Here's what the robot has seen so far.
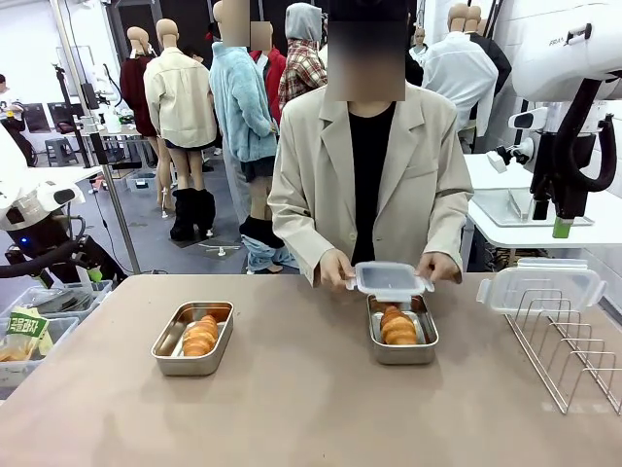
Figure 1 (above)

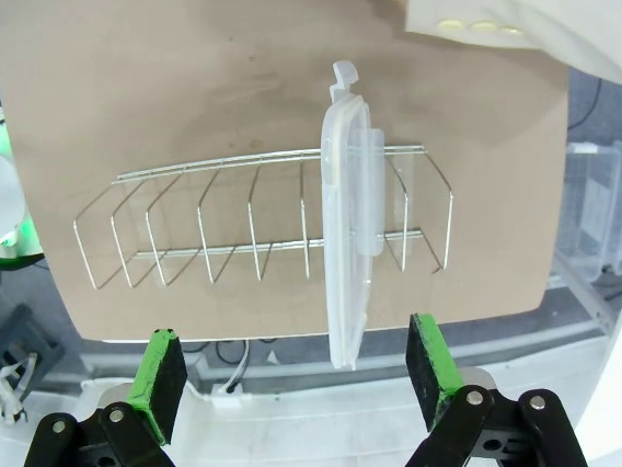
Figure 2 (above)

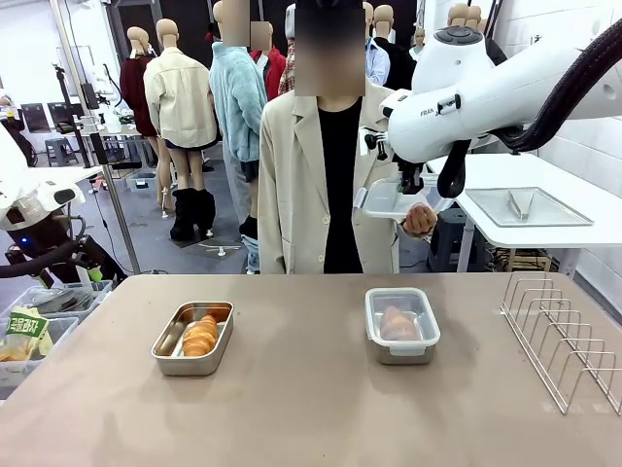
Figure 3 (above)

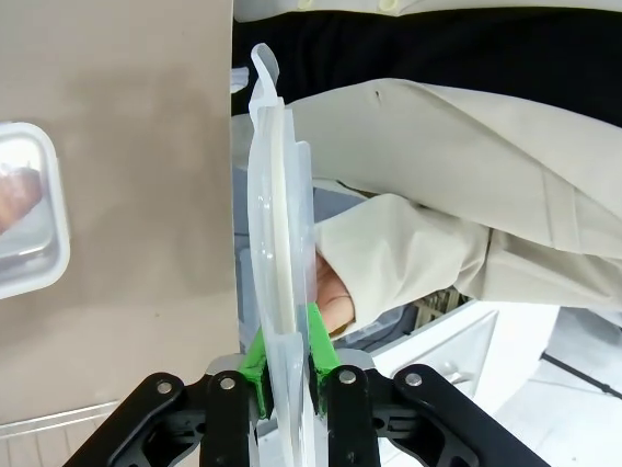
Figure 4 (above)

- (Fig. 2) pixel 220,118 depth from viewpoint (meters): 0.348
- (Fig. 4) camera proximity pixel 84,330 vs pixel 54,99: pixel 54,99
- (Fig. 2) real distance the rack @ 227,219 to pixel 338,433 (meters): 1.263
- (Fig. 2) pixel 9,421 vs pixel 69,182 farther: pixel 9,421
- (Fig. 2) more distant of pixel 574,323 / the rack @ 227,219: pixel 574,323
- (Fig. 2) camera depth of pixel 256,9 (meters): 0.306
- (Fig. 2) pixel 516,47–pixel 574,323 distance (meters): 1.734
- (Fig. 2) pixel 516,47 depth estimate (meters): 0.307
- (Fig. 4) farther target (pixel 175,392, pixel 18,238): pixel 18,238
